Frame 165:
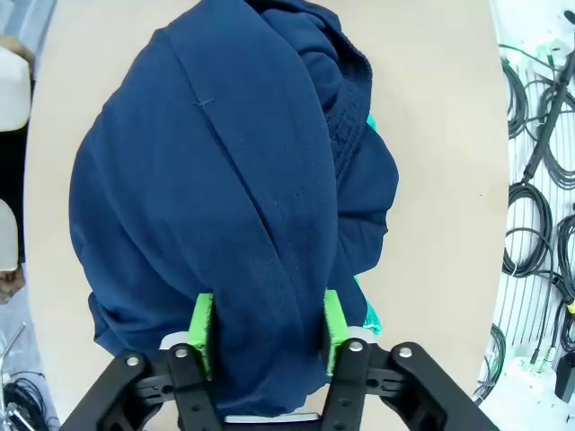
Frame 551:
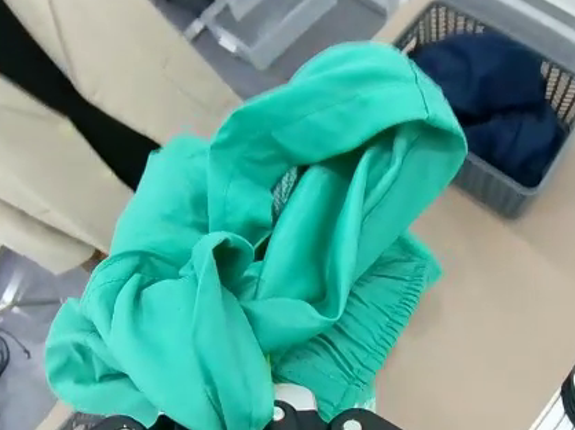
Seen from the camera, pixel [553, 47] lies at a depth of 174.9 cm.
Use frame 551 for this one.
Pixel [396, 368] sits 68.2 cm from the camera.
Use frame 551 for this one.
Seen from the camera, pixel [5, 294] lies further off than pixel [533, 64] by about 130.7 cm.
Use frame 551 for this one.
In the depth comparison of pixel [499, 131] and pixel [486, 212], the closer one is pixel [499, 131].
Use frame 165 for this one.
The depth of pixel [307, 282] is 13.3 cm.
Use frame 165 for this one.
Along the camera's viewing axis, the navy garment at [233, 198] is 13.0 cm out.
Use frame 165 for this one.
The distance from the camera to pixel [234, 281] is 13.0 cm.
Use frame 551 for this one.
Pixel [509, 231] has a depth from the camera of 71.1 cm.
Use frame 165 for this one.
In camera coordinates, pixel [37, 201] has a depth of 28.9 cm.
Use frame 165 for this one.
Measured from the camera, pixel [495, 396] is 50.7 cm away.
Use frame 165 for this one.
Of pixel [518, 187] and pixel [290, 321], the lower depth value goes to pixel [290, 321].
